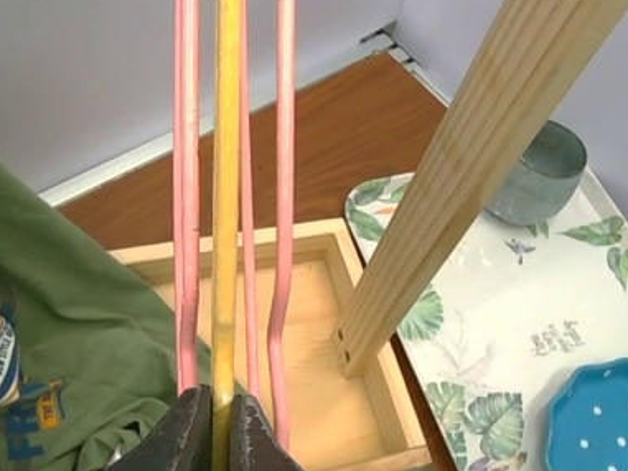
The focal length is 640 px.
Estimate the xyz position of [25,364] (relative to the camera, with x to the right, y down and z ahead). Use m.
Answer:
(-0.226, 0.101, 0.478)

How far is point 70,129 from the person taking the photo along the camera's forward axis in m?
0.614

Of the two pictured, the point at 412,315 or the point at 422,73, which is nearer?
the point at 412,315

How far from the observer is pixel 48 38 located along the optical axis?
1.730 feet

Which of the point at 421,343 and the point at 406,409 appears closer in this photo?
the point at 406,409

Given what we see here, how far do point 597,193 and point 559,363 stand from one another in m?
0.225

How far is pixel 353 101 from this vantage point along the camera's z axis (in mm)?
775

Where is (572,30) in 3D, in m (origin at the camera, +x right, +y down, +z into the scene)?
(0.100, -0.079, 0.268)

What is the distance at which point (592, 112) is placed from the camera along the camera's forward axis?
28.91 inches

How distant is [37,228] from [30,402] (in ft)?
0.431

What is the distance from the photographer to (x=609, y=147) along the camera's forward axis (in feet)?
2.415

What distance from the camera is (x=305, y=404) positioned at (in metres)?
0.551

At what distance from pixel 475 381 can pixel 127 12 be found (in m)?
0.453

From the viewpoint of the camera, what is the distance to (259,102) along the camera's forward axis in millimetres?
754

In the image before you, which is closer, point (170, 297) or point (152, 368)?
point (152, 368)

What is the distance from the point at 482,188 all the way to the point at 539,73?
0.074 metres

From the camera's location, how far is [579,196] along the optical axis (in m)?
0.757

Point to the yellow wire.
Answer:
[229,144]
